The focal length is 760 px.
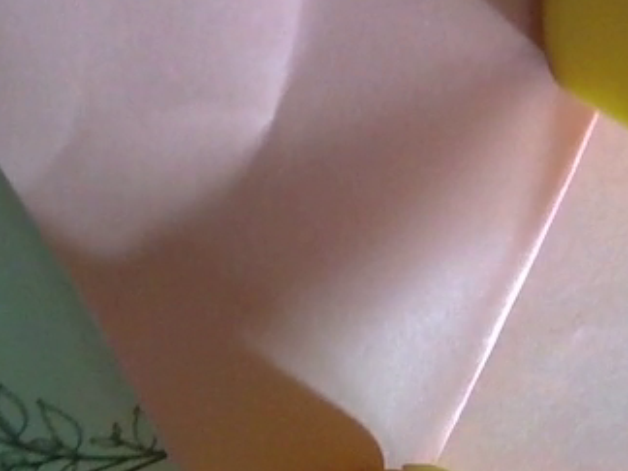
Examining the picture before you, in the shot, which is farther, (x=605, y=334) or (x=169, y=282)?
(x=605, y=334)

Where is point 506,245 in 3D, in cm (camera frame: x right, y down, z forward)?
(2.3, 0.1, 8.6)

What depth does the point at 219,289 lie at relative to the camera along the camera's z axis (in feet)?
0.248

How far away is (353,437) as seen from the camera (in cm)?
8.7

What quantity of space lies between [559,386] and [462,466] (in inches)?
0.66

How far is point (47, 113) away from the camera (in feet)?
0.215

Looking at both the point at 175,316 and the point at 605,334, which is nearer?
the point at 175,316

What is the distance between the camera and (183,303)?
0.245 feet

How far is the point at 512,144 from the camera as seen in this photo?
0.269 feet

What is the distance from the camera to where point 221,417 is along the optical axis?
0.080 meters

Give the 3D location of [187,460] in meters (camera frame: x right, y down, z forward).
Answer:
(-0.013, 0.024, 0.081)

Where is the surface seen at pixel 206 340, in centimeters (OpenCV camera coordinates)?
(-1.1, 1.0, 7.7)

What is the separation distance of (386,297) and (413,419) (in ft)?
0.056

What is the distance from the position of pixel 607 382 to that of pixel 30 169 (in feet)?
0.255

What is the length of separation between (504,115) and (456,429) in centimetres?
3.9

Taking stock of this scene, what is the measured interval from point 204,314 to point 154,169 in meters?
0.015

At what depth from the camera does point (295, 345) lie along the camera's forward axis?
3.16 inches

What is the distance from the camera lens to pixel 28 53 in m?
0.064

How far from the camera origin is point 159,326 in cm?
7.5

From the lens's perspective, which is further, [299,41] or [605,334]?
[605,334]
